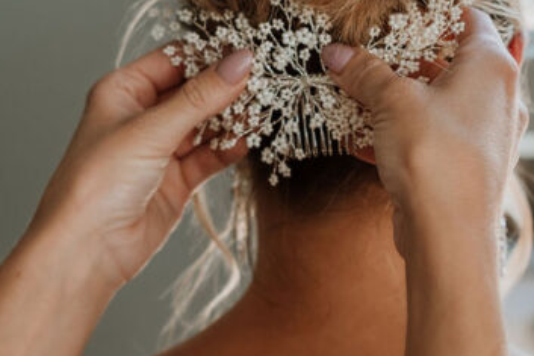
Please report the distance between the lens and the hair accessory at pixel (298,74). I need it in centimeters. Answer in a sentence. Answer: From the lens, the hair accessory at pixel (298,74) is about 113.0 centimeters away.
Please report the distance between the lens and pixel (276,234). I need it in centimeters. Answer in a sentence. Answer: From the lens, pixel (276,234) is about 116.6 centimeters away.
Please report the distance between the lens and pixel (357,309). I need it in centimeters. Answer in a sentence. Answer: From the lens, pixel (357,309) is about 116.4 centimeters away.
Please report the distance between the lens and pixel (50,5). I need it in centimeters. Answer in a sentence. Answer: From the lens, pixel (50,5) is about 157.0 centimeters away.
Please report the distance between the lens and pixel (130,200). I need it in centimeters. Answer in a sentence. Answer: From the lens, pixel (130,200) is about 115.0 centimeters away.
